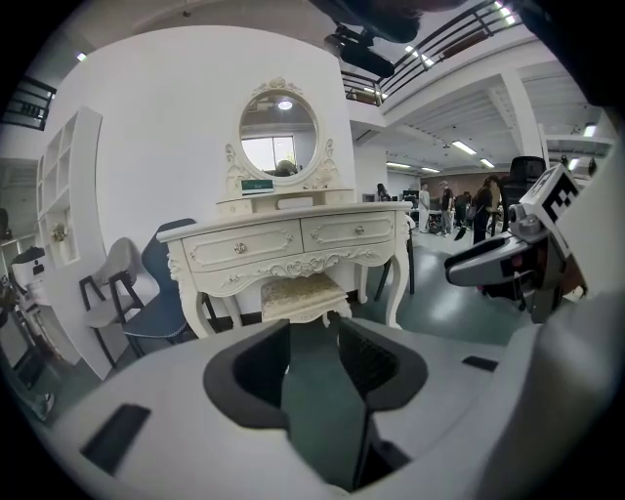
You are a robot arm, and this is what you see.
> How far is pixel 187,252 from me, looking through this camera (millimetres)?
About 368mm.
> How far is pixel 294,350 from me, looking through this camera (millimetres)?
About 714mm.
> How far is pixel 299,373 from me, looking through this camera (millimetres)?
About 586mm.
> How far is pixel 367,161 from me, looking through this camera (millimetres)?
About 2874mm.
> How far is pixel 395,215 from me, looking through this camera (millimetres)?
About 524mm.
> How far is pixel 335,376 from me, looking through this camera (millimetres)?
About 554mm.
